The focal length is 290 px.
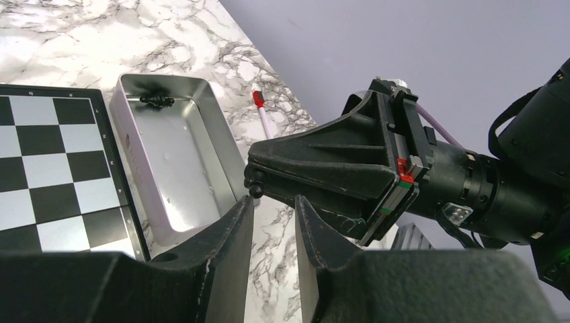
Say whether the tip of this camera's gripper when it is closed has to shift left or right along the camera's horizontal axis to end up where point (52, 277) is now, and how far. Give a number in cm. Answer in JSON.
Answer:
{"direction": "left", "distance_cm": 1.9}

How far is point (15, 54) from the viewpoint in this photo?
1.001 feet

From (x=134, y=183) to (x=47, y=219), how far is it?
88mm

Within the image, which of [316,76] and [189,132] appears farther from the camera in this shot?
[316,76]

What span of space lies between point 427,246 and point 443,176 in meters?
0.528

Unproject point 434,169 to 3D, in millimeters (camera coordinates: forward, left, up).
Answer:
(186, -94, -3)

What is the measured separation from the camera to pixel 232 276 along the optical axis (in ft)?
0.286

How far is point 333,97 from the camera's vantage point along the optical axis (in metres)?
0.590

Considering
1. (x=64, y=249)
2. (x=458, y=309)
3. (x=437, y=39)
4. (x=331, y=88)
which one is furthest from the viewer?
(x=331, y=88)

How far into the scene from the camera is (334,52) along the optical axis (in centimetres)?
54.7

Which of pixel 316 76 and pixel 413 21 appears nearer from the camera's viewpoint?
pixel 413 21

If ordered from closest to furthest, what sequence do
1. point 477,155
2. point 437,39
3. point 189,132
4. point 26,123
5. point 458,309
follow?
point 458,309 < point 477,155 < point 26,123 < point 189,132 < point 437,39

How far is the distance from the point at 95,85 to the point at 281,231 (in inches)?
11.84

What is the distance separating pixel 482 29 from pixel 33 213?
0.582 m

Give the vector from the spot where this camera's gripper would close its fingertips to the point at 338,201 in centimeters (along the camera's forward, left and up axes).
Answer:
(2.9, -3.8, -0.4)

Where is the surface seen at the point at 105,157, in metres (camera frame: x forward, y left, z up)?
(0.298, 0.188, 0.008)

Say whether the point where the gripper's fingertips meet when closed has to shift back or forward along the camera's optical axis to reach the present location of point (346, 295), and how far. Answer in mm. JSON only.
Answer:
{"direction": "back", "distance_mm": 106}

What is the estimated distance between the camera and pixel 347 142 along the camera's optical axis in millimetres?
191

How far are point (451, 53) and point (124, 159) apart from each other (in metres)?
0.491

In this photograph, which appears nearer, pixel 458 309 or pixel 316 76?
pixel 458 309

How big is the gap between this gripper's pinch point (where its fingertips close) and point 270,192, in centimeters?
2.7

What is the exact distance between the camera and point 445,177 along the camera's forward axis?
187 mm

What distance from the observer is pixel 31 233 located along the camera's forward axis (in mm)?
236

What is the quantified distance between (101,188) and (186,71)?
0.757 ft

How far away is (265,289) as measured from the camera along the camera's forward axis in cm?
36.1

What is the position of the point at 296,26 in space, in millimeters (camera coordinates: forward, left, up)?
(559, -16, 267)

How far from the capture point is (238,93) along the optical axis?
1.619 ft
